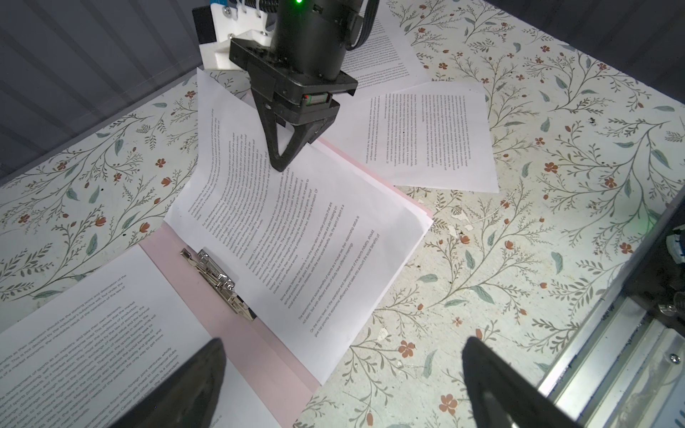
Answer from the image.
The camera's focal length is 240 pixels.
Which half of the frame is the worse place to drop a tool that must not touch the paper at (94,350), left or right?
left
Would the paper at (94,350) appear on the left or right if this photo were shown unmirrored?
left
